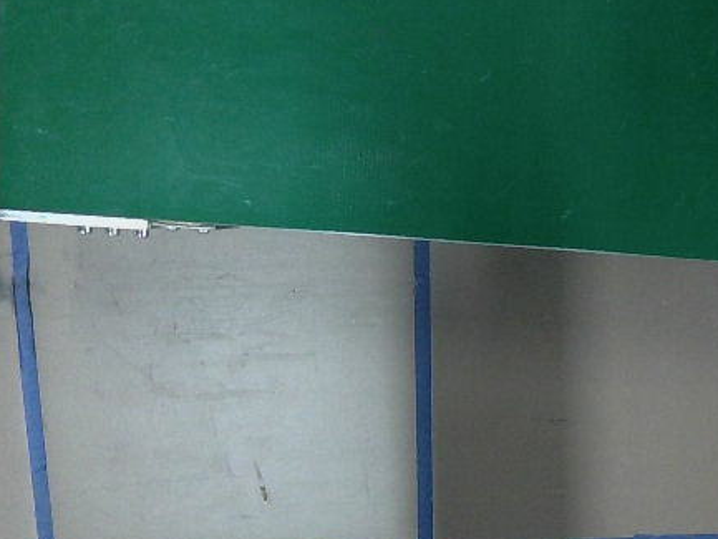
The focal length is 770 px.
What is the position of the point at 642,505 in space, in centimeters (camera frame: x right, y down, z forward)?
(18.7, 15.5, 48.5)

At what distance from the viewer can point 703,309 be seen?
0.471 metres

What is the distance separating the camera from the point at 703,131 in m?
0.396

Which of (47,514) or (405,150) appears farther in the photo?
(47,514)

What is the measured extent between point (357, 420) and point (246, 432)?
7.0 centimetres

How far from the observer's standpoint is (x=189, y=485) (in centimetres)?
49.3

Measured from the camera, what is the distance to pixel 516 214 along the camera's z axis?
15.67 inches

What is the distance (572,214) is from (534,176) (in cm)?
2.8

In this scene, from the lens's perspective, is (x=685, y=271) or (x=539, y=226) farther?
(x=685, y=271)

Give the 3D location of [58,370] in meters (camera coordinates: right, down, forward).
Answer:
(-0.184, 0.063, 0.489)

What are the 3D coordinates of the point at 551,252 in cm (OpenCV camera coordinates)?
(12.0, -1.1, 47.1)

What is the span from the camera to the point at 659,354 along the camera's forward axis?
47.5 cm

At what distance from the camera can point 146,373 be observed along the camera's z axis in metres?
0.487

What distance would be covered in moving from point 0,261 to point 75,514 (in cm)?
16.5

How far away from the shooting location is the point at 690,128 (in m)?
0.397

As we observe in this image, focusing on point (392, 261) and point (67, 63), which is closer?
point (67, 63)

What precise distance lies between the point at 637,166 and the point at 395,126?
0.424ft

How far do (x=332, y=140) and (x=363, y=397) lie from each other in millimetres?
171

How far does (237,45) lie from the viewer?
39.9 cm

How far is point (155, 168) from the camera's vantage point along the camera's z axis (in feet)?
1.316

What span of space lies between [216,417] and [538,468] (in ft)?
0.684
